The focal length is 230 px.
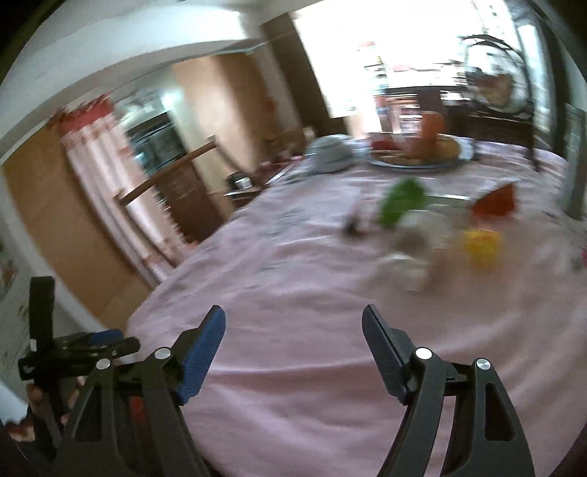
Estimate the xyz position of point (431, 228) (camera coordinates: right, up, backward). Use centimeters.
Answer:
(16.2, 2.6, -23.3)

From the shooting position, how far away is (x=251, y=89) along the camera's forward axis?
2025 millimetres

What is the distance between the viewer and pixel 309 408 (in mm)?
174

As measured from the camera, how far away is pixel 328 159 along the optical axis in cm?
56.5

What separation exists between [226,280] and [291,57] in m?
2.543

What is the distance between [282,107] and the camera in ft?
7.439

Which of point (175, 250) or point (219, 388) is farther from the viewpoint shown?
point (175, 250)

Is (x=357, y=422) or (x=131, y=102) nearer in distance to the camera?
(x=357, y=422)

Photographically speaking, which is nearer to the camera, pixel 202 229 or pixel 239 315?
pixel 239 315

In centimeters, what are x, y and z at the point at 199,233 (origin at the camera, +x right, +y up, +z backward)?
(-42.1, 7.5, -93.2)

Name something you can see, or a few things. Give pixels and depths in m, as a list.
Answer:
- pale grey-blue domed lidded pot [330, 154]: 0.558 m

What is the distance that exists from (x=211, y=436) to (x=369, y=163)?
2.152 ft

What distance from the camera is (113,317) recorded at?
125.3 cm

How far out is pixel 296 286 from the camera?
0.310 m

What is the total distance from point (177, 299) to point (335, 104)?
2.607m

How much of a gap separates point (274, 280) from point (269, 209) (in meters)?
0.225

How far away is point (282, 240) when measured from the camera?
40.9cm

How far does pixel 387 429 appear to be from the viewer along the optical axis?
5.29 inches
